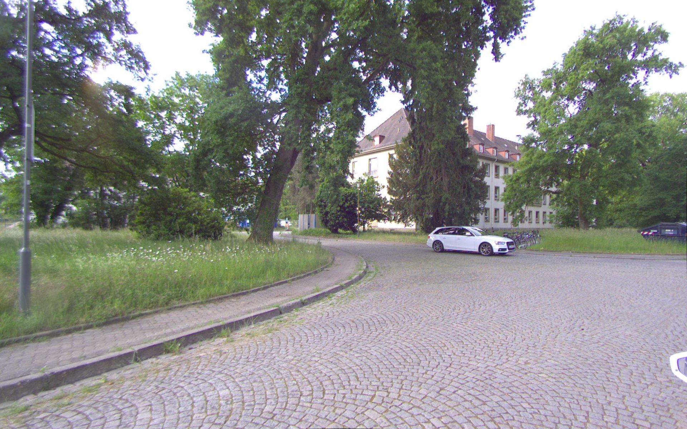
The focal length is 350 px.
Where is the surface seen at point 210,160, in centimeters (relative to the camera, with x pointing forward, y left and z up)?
(1569, 605, 243)

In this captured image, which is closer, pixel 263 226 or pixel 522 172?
pixel 263 226

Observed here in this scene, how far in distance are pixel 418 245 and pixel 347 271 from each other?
14.1 meters

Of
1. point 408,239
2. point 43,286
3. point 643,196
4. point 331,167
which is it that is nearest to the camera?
point 43,286

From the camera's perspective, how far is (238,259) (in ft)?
32.1

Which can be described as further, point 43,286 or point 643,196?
point 643,196

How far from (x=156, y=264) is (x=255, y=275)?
222 cm

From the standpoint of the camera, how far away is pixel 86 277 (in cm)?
601

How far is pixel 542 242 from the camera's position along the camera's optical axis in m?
21.9

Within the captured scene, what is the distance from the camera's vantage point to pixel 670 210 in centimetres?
4156

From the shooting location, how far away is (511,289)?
804 cm

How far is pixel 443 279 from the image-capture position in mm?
9700

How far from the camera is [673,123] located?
4974 centimetres

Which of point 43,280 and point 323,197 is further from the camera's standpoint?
point 323,197

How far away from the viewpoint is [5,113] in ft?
55.1

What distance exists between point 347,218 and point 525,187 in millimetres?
20510

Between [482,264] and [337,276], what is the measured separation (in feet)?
19.8

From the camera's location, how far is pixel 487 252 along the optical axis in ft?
57.4

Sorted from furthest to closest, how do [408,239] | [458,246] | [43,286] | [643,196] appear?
[643,196], [408,239], [458,246], [43,286]

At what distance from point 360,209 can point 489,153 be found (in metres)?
30.1

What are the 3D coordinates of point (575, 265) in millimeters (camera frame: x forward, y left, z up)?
(12496, -8122, -1640)

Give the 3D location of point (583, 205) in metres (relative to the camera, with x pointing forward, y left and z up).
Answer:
(36.85, -24.80, 1.21)

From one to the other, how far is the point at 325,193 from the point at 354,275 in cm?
475
